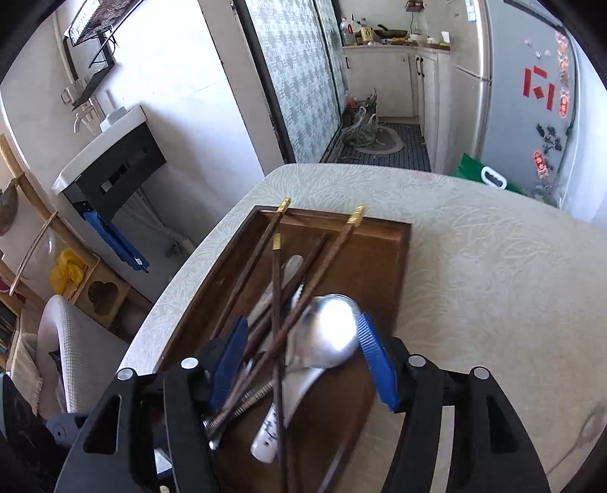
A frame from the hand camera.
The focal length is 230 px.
### please estimate depth for the big metal spoon near (329, 330)
Answer in a sentence.
The big metal spoon near (329, 330) sits 14.9 cm from the camera.

### Quick one: depth of the pale patterned cloth near (492, 247)? Answer in a sentence.
The camera is separated from the pale patterned cloth near (492, 247) by 19.4 cm.

### Which is the more distant of the point at (227, 368) and the point at (442, 266)? Answer in a sentence.
For the point at (227, 368) versus the point at (442, 266), the deeper object is the point at (442, 266).

### What's the camera's distance to the point at (115, 294)? Answer in a sentence.
The point at (115, 294) lies at roughly 84.1 cm from the camera.

### Distance from camera: which is greater, the point at (308, 234) or the point at (321, 101)? Answer in a sentence.
Seen from the camera, of the point at (308, 234) and the point at (321, 101) the further one is the point at (321, 101).

### The brown wooden tray near (382, 247) is how far from the camera? Answer in a sentence.
The depth at the brown wooden tray near (382, 247) is 21.8 cm.

### Depth reading at the point at (331, 288)? Answer in a sentence.
The image puts the point at (331, 288) at a depth of 20.6 cm.

### Tell me the distance between the camera and the point at (212, 437). Answer in a sentence.
The point at (212, 437) is at a depth of 13.3 cm.

